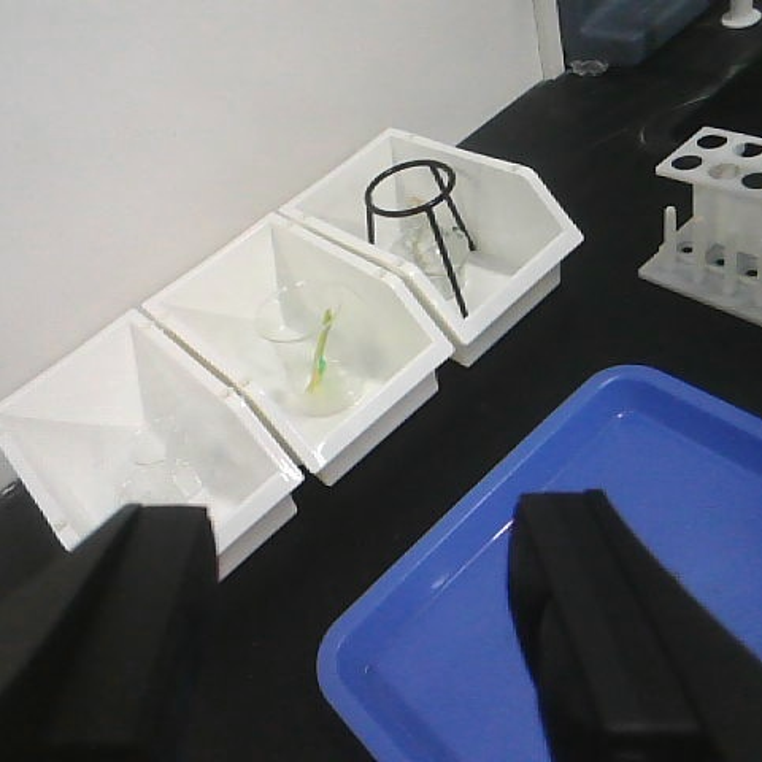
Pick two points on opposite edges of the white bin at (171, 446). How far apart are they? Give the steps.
Physical size ~ 15.4 cm
Edges: (54, 529), (240, 398)
Apparent size = sqrt((240 - 54)**2 + (529 - 398)**2) = 228 px
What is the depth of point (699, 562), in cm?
50.9
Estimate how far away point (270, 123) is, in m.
0.788
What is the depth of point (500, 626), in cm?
51.7
